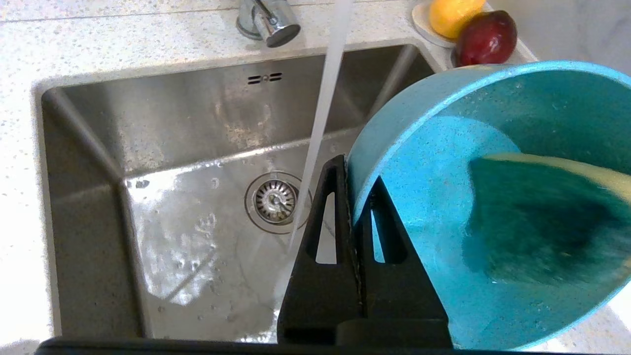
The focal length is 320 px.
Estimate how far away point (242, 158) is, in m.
0.58
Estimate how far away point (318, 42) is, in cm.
44.2
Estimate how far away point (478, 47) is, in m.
0.41
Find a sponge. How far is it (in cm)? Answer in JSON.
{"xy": [550, 218], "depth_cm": 15.2}
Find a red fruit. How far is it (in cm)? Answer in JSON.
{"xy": [487, 38], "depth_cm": 40.7}
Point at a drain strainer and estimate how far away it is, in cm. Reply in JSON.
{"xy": [272, 193], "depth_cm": 57.0}
